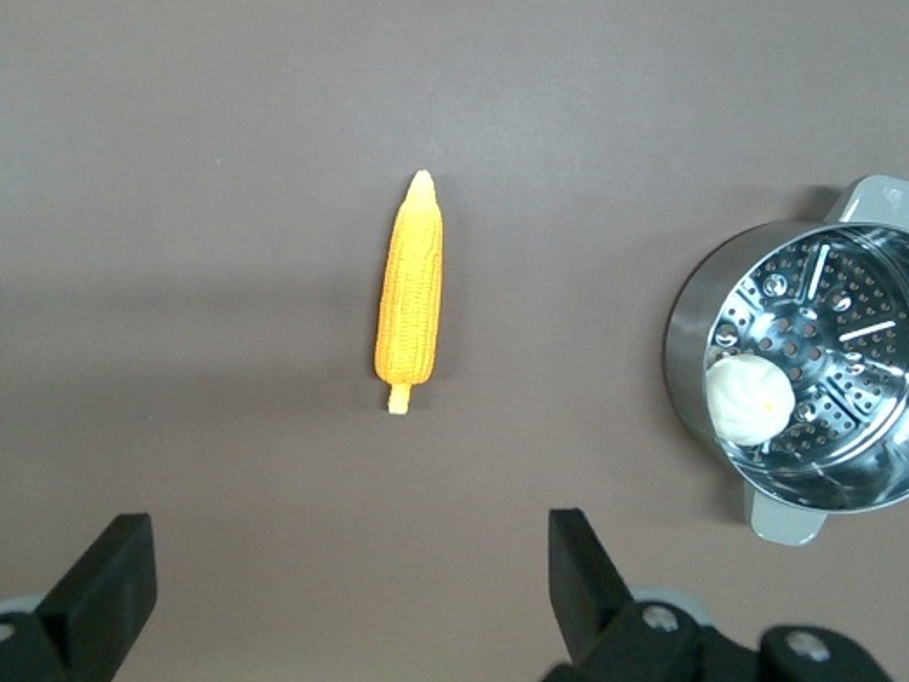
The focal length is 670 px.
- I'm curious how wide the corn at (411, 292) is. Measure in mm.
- Roughly 50 mm.
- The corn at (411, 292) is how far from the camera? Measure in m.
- Roughly 0.549 m.
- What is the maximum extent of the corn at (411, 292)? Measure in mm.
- Roughly 211 mm.
